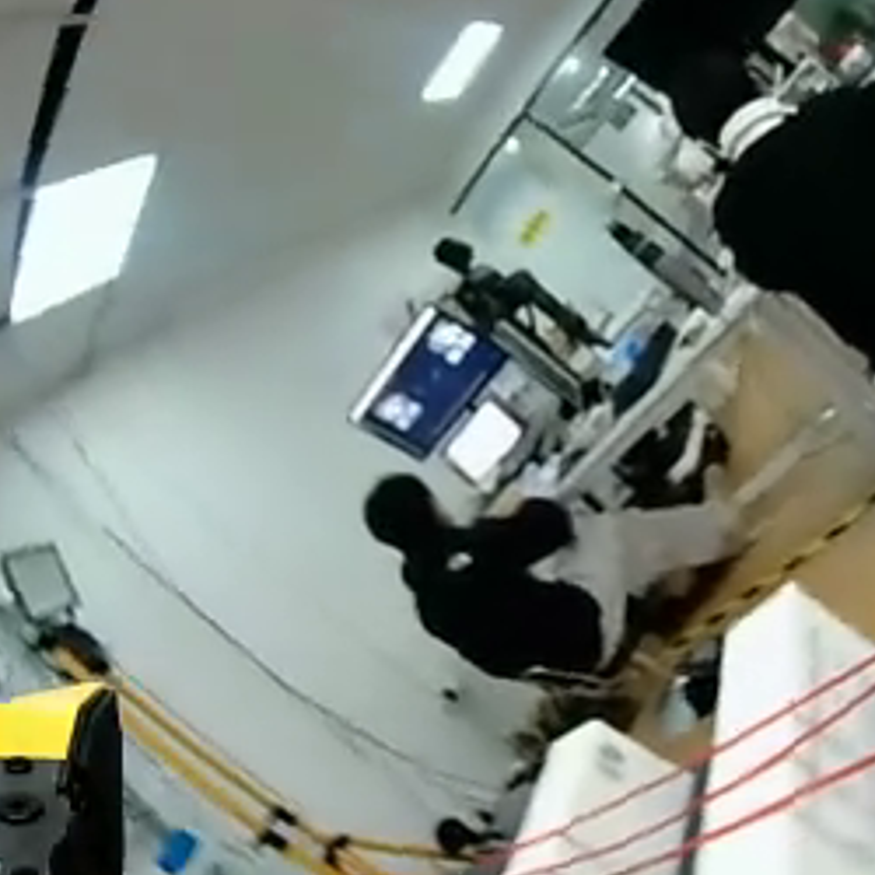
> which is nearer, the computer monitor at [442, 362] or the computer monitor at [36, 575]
computer monitor at [36, 575]
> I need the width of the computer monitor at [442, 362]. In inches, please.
13.9
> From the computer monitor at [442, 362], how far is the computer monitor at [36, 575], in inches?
62.1
